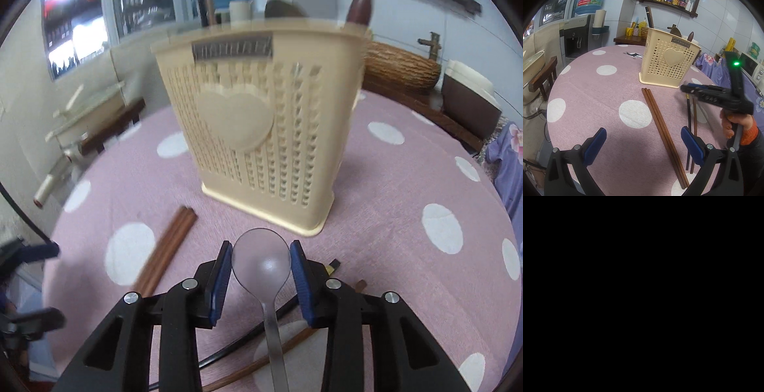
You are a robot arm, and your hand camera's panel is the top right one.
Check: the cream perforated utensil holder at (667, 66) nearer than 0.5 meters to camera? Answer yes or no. Yes
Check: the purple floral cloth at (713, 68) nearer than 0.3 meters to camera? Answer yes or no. No
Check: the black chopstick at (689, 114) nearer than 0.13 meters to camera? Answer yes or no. No
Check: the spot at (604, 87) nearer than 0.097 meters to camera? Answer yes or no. No
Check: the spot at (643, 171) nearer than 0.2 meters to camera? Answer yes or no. Yes
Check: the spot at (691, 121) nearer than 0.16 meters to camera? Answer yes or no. No
